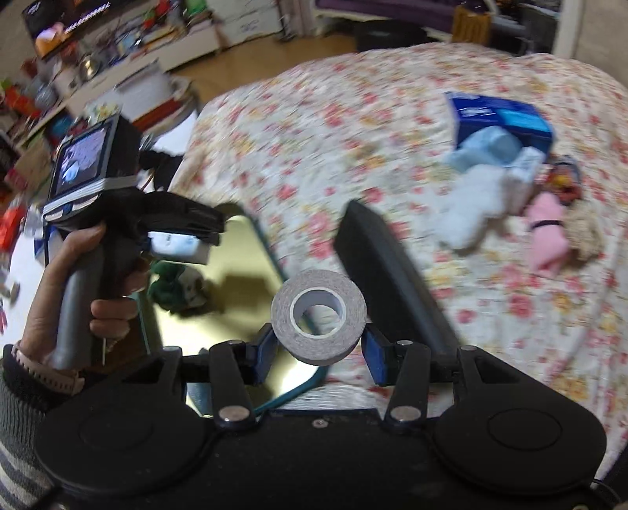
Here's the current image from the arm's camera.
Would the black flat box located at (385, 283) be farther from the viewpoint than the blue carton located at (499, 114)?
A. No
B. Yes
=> A. No
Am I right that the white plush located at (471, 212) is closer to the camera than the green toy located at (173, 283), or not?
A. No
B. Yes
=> B. Yes
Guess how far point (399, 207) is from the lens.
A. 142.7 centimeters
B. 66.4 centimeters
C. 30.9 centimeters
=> C. 30.9 centimeters
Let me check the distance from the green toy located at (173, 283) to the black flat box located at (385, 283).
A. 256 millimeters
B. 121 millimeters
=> A. 256 millimeters
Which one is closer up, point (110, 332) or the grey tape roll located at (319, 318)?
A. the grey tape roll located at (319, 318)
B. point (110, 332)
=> B. point (110, 332)
